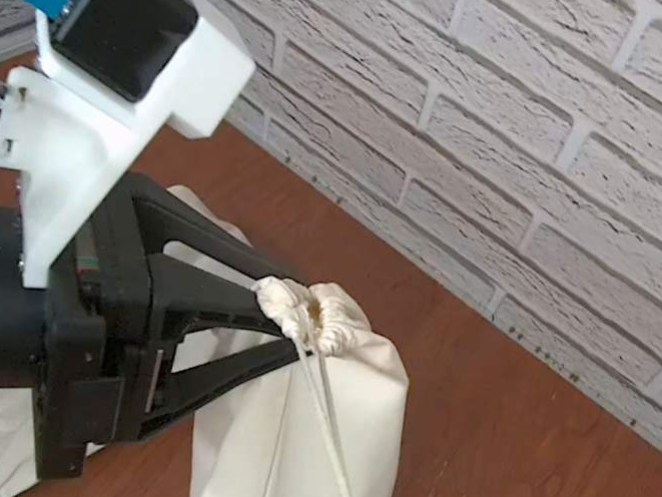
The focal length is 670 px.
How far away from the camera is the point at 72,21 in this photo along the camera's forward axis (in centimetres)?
20.3

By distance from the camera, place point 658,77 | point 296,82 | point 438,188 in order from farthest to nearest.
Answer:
point 296,82 → point 438,188 → point 658,77

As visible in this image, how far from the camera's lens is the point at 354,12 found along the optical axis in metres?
0.653

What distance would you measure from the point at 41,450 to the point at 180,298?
0.222 feet

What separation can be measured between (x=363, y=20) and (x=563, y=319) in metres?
0.322

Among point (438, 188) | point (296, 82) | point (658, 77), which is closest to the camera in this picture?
point (658, 77)

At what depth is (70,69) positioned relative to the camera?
21.1 centimetres

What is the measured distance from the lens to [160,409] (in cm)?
24.8

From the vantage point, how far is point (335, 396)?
0.269m

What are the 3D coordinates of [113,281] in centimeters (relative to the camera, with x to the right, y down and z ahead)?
(-6.7, 1.1, 22.4)

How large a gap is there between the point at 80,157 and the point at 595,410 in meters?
0.544

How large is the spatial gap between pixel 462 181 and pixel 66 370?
0.492 m

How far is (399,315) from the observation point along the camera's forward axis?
65.7cm

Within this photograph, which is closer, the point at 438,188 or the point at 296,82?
the point at 438,188

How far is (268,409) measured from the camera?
27.5 cm

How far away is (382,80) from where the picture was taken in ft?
2.179

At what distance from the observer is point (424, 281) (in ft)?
2.256

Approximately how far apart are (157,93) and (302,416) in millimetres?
133

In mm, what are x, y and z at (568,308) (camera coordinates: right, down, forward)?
(233, 55, 633)

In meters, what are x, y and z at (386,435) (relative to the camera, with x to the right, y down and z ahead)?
(0.024, 0.075, 0.279)

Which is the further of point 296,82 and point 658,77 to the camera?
point 296,82

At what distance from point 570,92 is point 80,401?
0.453m
